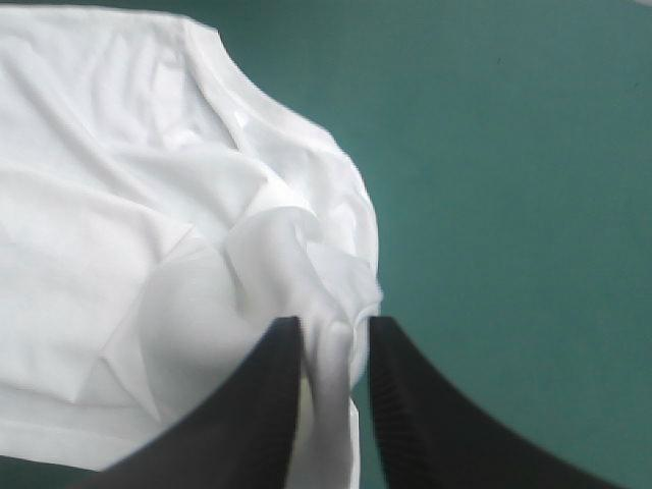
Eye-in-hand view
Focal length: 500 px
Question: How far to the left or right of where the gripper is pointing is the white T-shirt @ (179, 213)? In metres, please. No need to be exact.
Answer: 0.11 metres left

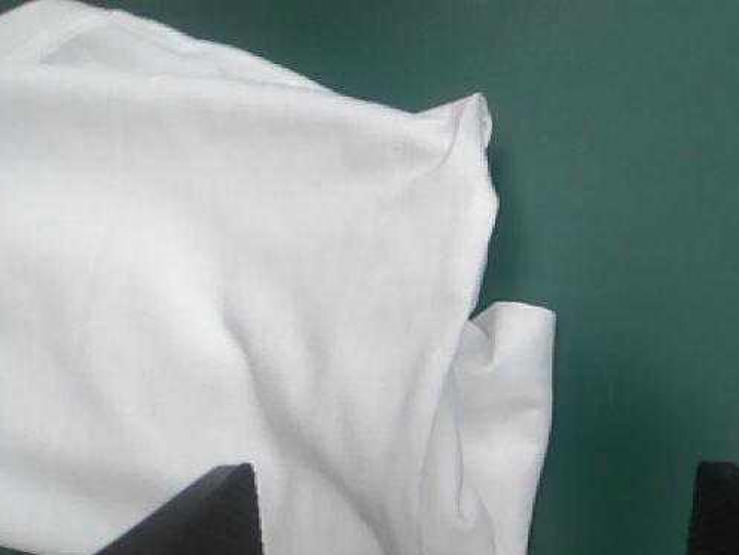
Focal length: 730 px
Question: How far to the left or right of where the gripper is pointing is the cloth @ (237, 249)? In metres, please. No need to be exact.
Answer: 0.09 metres left

